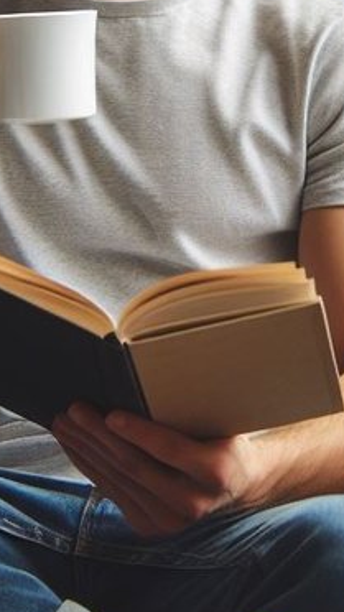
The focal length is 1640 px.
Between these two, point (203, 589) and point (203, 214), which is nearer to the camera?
point (203, 589)

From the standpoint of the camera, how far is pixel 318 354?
109 centimetres

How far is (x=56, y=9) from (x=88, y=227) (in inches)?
10.1

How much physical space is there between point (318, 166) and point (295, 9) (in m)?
0.18

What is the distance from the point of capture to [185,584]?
4.45 feet

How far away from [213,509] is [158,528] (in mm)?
68

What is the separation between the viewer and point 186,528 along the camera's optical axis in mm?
1365

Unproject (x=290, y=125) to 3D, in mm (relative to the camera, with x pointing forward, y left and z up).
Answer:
(1645, -120, 181)

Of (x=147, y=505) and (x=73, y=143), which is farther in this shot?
(x=73, y=143)

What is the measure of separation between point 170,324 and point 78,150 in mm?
620

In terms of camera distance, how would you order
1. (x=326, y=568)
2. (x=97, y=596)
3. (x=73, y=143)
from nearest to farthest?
1. (x=326, y=568)
2. (x=97, y=596)
3. (x=73, y=143)

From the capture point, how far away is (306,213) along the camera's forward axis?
5.30 ft

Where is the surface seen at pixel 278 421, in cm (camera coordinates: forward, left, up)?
(116, -7, -8)

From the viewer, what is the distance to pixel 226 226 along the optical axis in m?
1.62

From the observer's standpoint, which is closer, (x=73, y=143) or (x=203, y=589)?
(x=203, y=589)

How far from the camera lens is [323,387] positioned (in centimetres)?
112

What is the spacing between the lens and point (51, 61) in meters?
1.28

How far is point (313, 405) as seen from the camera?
1.14 m

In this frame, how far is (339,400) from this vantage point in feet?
3.70

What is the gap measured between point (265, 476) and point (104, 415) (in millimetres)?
138

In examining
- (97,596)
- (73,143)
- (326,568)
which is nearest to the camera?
(326,568)

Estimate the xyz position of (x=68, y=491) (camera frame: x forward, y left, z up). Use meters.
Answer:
(1.49, 0.09, -0.17)

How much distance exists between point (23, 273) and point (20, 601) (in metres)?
0.26
